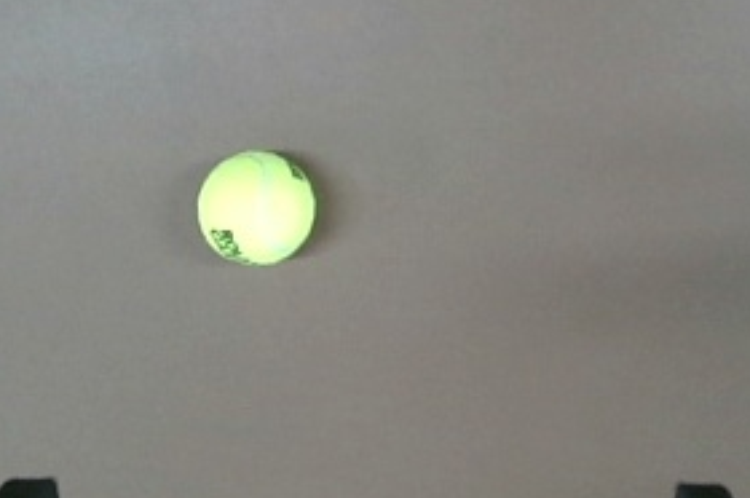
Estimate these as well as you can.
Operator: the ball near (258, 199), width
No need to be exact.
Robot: About 3 in across.
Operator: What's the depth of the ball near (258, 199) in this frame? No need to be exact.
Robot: That's 23 in.
